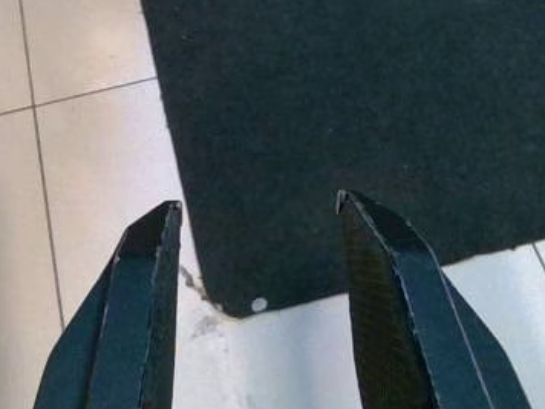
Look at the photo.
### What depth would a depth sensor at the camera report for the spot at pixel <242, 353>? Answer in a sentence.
The spot at pixel <242, 353> appears at a camera distance of 69.5 cm.

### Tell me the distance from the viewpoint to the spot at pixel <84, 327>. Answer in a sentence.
The scene depth at the spot at pixel <84, 327> is 7.8 cm.

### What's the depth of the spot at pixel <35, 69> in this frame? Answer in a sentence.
In this image, the depth of the spot at pixel <35, 69> is roughly 81.4 cm.

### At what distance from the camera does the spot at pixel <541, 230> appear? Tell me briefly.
The spot at pixel <541, 230> sits 76.0 cm from the camera.

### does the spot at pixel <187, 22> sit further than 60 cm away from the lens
yes

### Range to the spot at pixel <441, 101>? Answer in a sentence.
The spot at pixel <441, 101> lies at roughly 81.3 cm from the camera.

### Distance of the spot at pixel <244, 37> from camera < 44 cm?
no

